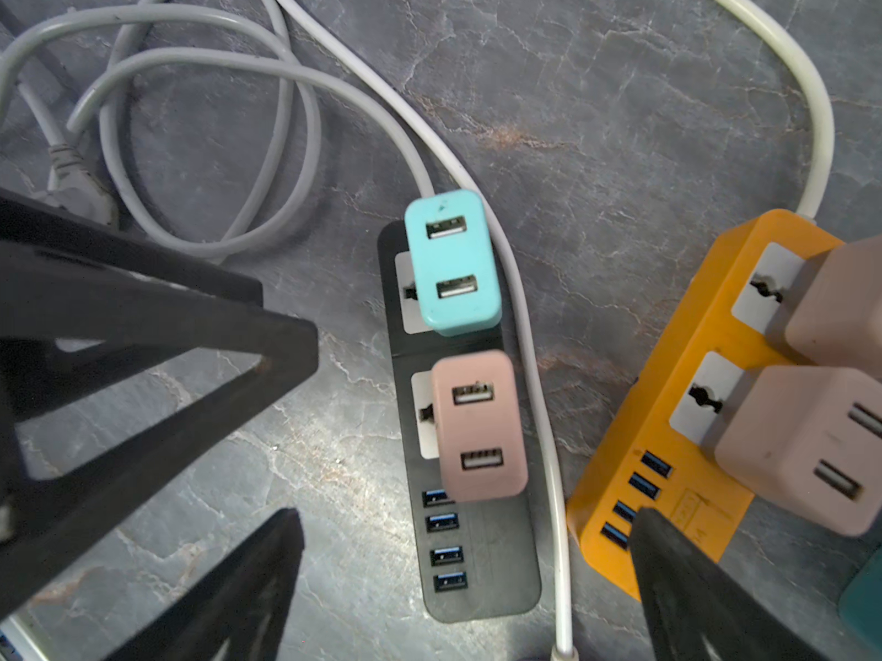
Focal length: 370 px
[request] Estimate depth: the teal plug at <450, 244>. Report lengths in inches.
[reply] 4.6in
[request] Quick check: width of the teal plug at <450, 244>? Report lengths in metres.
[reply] 0.025m
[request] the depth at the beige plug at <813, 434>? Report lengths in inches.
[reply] 4.1in
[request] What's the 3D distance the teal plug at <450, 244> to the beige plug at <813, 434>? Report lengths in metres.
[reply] 0.116m
